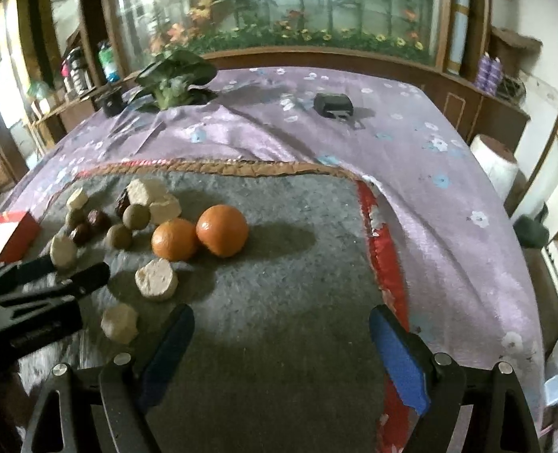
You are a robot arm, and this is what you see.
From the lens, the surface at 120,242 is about 0.166 meters away.
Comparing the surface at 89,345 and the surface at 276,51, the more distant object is the surface at 276,51.
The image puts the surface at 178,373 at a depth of 0.114 meters.
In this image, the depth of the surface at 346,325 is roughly 0.130 meters.
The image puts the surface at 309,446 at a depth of 0.085 meters.
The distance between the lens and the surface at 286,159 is 0.236 meters.
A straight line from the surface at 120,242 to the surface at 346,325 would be 0.174 meters long.
